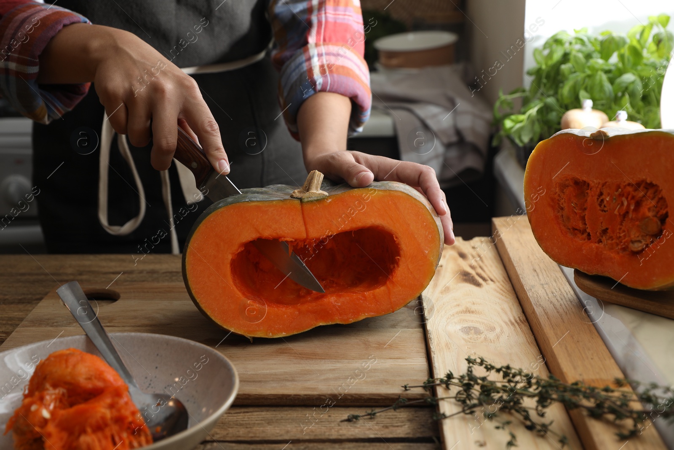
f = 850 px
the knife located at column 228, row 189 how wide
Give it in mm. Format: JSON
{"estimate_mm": 29}
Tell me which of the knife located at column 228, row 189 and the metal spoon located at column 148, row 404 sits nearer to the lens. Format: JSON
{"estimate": "metal spoon"}
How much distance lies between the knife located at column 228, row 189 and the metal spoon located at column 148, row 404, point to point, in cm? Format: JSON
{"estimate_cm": 23.9}
